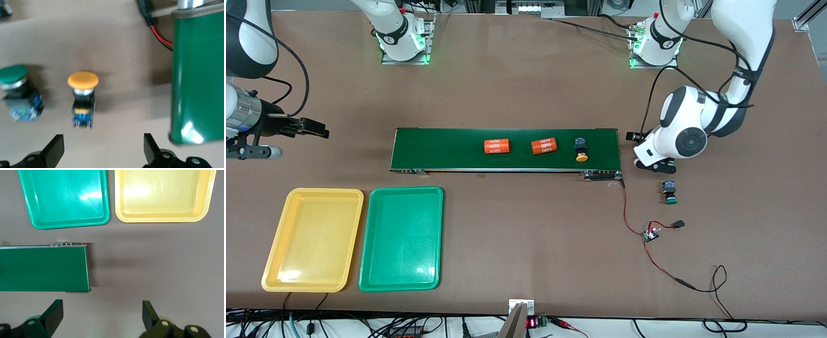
If we only count the gripper's forward direction, how far is the green-capped button at (18, 91) from the fingertips (m)? Answer: The green-capped button at (18, 91): 0.015 m.
how much to nudge the hand left or right for the green-capped button at (18, 91)
Measure in m. Answer: Maybe 0.113 m to the left.
Teleop check: in the wrist view, should I jog up or down to line up with the green-capped button at (18, 91), and how far (m)? Answer: Jog 0.053 m up.
